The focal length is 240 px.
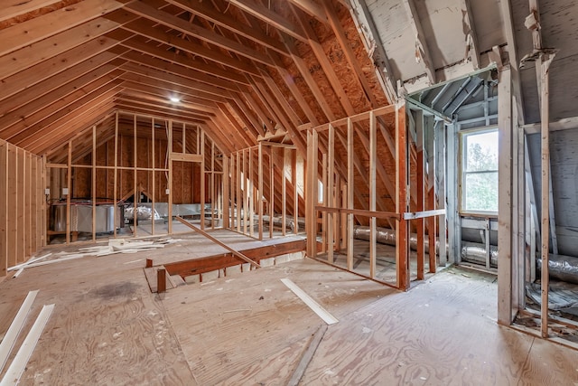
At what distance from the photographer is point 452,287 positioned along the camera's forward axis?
3.13 metres

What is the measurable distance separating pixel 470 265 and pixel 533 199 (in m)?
1.43

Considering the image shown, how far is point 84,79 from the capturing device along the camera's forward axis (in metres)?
3.56

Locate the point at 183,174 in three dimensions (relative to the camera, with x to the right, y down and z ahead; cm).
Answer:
(-460, -79, 1072)

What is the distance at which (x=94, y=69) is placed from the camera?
357cm

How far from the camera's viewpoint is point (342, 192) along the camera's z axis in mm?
5258

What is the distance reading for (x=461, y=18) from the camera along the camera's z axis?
2256mm

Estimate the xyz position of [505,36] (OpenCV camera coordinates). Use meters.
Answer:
(1.85, -1.34, 2.10)

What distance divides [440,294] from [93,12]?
190 inches

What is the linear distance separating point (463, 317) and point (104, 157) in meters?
11.2

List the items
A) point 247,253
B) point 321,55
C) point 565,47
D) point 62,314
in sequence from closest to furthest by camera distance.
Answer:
point 565,47 → point 62,314 → point 321,55 → point 247,253

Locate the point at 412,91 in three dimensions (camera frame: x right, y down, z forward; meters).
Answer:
(1.45, -1.19, 2.89)

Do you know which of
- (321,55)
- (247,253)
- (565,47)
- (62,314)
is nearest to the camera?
(565,47)

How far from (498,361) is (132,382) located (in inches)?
98.5

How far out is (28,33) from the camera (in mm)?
2152

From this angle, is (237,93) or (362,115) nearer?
(362,115)

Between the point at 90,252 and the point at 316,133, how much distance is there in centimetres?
489

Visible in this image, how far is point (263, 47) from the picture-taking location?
4016 mm

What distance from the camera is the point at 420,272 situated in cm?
335

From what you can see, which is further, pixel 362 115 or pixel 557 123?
pixel 362 115

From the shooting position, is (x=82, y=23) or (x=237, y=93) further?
(x=237, y=93)

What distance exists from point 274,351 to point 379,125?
3037 mm

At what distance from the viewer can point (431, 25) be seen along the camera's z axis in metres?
2.45
